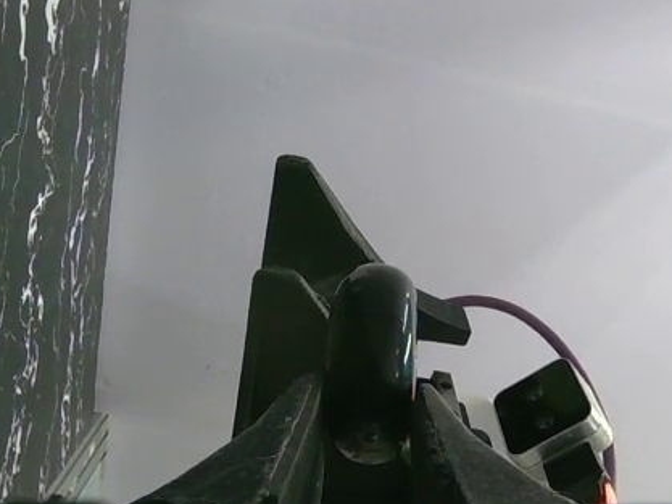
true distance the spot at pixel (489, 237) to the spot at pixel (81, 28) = 51 cm
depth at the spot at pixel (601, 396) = 85 cm
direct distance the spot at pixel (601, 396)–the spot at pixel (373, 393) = 83 cm
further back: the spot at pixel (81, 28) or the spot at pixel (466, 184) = The spot at pixel (466, 184)
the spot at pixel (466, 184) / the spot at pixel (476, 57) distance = 15 cm
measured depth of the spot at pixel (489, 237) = 81 cm
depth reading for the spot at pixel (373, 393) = 13 cm
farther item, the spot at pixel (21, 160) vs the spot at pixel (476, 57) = The spot at pixel (476, 57)
